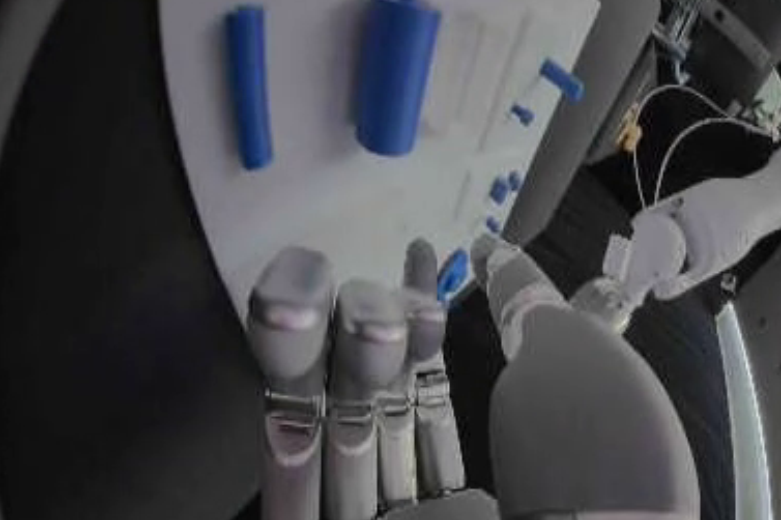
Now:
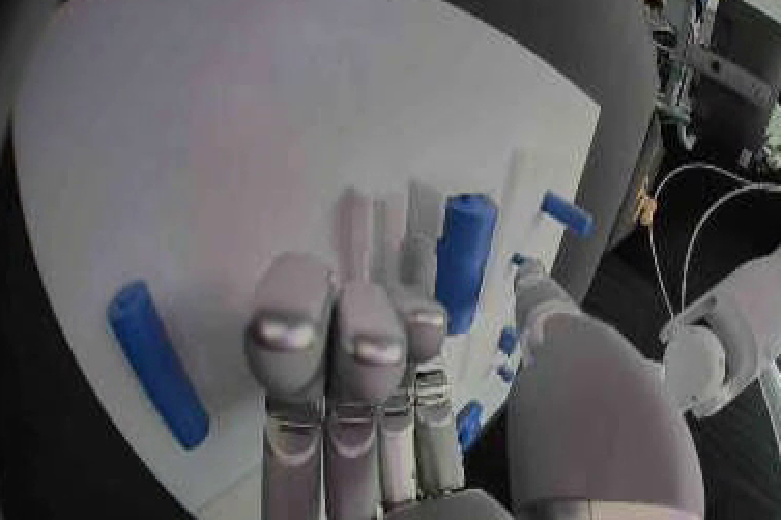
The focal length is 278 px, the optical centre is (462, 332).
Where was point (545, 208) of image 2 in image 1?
[545, 71]
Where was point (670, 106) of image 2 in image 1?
[668, 39]
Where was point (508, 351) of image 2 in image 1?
[499, 200]
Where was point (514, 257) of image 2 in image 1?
[515, 107]
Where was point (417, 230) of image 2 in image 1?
[447, 47]
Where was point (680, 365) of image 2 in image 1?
[650, 243]
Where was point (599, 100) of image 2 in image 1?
out of view
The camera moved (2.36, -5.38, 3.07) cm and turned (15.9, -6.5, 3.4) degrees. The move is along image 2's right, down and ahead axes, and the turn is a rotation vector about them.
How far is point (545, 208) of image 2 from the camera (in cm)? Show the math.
Match in image 1: (545, 71)
Lens distortion: too large to triangulate
Depth by eye ~ 21.1 cm
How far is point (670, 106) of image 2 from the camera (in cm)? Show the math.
Match in image 1: (668, 39)
Lens distortion: too large to triangulate
Depth by eye ~ 74.9 cm
